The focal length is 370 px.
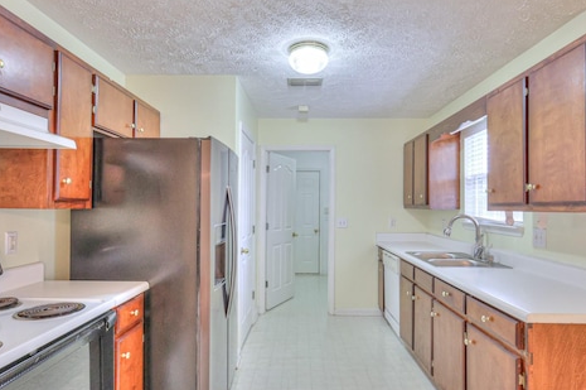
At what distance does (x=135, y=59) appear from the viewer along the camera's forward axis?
2665mm

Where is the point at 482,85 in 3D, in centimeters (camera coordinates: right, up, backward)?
(157, 91, -308)

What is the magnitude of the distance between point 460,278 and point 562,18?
4.99ft

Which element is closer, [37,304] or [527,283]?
[37,304]

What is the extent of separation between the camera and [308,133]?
14.3 feet

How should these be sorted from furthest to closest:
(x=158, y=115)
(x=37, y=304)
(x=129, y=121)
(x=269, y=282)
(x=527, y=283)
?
(x=269, y=282)
(x=158, y=115)
(x=129, y=121)
(x=527, y=283)
(x=37, y=304)

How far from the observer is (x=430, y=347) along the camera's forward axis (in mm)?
2558

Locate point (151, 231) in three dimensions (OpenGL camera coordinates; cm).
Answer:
(-79, -21, -203)

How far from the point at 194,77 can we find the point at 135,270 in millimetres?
1665

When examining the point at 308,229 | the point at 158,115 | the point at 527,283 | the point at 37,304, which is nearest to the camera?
the point at 37,304

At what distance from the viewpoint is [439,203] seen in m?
3.46

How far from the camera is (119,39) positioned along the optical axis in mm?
2339

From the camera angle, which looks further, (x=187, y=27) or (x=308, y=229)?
(x=308, y=229)

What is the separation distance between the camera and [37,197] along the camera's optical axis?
1.71m

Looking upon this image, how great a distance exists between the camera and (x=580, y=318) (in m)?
1.42

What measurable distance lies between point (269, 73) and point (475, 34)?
1.44 m

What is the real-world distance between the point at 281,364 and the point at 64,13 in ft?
9.18

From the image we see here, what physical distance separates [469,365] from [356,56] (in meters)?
2.03

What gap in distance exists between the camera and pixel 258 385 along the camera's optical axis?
2.59 metres

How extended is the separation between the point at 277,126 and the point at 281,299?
220cm

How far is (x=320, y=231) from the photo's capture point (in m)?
6.98

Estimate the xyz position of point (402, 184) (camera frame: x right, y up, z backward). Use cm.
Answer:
(129, 11, -435)

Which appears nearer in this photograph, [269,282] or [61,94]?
[61,94]
